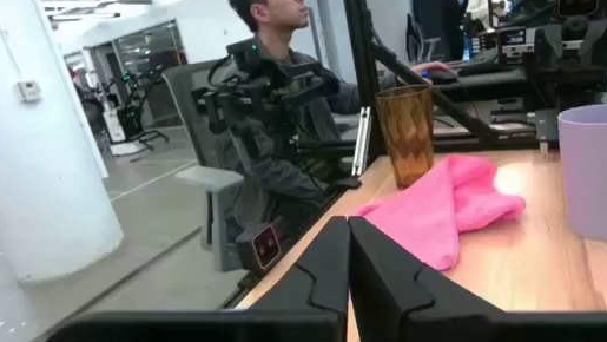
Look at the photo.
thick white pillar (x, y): (12,127)
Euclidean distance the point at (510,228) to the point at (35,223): 9 feet.
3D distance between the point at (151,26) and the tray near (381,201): Not in the image.
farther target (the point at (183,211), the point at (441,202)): The point at (183,211).
